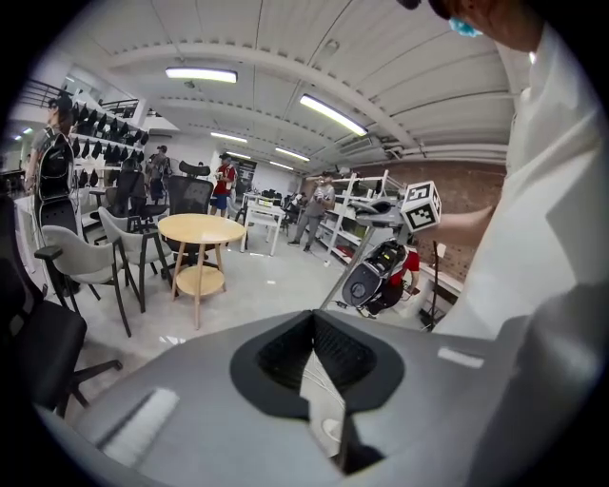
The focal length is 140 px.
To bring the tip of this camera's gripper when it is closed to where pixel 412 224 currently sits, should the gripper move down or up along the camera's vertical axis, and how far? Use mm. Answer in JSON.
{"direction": "up", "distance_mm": 93}

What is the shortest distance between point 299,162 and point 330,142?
1662 millimetres

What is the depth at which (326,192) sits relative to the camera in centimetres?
274.5

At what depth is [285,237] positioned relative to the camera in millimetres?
3669

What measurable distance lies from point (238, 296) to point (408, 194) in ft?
4.898

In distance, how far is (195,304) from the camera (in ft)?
2.558

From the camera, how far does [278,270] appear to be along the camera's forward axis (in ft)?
6.540

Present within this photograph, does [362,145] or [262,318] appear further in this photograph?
[362,145]

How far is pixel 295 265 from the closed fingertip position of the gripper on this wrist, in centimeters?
221.0

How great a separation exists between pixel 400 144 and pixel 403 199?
2907 mm

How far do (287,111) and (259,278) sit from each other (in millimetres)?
3316

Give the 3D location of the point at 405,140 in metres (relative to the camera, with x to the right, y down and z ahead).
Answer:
(1.777, -1.849, 1.944)

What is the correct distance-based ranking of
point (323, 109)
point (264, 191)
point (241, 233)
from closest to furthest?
point (241, 233) < point (323, 109) < point (264, 191)

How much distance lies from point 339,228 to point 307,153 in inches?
126.56

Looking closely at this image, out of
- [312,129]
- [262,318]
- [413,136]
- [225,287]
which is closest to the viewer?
[262,318]

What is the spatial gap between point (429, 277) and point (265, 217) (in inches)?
103.90

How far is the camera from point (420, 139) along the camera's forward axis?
186.5 cm

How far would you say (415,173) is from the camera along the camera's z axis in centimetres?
215.7

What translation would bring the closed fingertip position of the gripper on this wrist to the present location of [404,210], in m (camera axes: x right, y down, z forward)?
(0.184, -0.117, 0.137)

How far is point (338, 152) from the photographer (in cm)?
374.9

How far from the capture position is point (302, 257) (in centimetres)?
269.8

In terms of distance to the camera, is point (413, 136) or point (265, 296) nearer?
point (265, 296)

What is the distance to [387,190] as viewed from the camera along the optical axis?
8.784ft

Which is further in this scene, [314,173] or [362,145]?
[314,173]

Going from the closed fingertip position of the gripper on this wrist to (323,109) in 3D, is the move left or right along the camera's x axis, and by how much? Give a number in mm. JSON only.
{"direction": "right", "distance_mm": 227}

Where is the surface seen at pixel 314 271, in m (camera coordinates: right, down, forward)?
(0.121, 0.467, 2.283)

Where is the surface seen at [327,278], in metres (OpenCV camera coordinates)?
(0.327, 0.558, 2.198)
